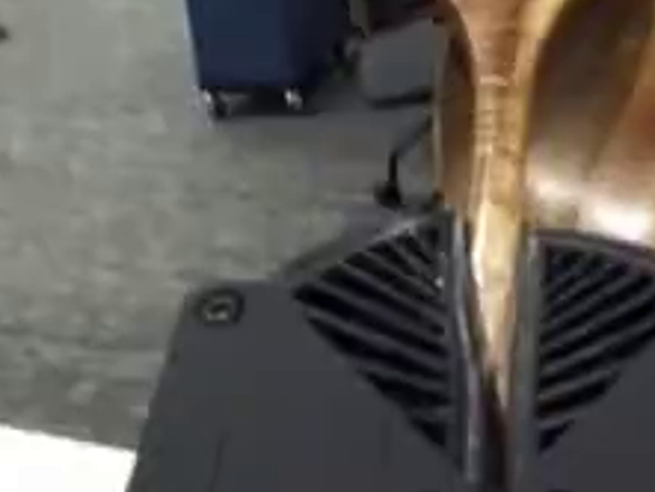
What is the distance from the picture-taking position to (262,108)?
12.145 ft

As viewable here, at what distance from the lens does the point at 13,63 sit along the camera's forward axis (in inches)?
173.13

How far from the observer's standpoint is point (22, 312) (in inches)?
102.99

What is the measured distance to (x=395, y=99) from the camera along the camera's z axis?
7.882 feet

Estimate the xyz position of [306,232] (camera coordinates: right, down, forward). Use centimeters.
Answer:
(-4.8, -3.7, 282.1)

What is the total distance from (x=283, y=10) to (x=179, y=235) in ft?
3.088

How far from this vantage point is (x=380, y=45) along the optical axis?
8.489ft

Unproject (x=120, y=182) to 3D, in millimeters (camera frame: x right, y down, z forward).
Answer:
(-587, -190, 3237)

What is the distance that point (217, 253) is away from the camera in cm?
277.2

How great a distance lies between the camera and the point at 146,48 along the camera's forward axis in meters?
4.425

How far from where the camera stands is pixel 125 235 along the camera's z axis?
2.929 meters

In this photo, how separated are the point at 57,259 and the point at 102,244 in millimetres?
112

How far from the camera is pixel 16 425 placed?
7.272 ft

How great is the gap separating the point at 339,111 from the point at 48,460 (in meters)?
3.167

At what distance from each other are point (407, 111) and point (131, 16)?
184.9 cm

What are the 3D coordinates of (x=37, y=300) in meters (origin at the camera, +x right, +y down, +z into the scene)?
(-0.658, 0.119, 2.651)
